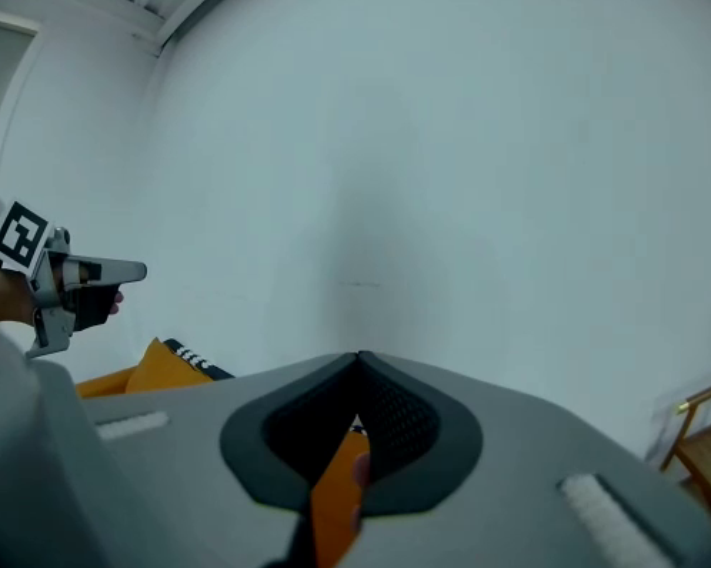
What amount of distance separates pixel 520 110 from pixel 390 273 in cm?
42.6

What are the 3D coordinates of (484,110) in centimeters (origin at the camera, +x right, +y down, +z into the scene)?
(25.5, -32.9, 29.6)

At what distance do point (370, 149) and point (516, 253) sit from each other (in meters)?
0.357

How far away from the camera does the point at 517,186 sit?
12.12 inches

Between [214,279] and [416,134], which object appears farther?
[214,279]

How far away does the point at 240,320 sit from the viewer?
2.063 feet

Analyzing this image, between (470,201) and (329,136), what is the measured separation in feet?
1.141

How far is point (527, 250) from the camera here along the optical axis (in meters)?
0.324

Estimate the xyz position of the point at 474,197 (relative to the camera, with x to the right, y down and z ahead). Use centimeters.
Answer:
(22.0, -15.3, 34.3)

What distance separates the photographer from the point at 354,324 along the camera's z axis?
48.0 cm

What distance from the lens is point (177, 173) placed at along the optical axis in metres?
0.703

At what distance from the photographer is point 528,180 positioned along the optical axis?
0.297 metres

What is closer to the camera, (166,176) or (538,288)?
(538,288)

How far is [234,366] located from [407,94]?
0.925 metres

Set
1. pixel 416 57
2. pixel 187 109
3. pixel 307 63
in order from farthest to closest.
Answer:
pixel 187 109, pixel 307 63, pixel 416 57

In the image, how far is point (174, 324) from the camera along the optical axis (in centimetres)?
84.5

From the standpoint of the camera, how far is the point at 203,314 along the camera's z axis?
0.719 metres

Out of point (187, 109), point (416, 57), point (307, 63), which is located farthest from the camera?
point (187, 109)

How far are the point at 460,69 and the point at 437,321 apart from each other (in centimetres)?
53.8

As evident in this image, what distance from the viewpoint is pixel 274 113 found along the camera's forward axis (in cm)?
47.3

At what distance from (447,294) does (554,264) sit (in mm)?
212

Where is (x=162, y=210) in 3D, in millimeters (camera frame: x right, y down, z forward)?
(-929, -312, 789)

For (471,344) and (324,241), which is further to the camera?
(324,241)
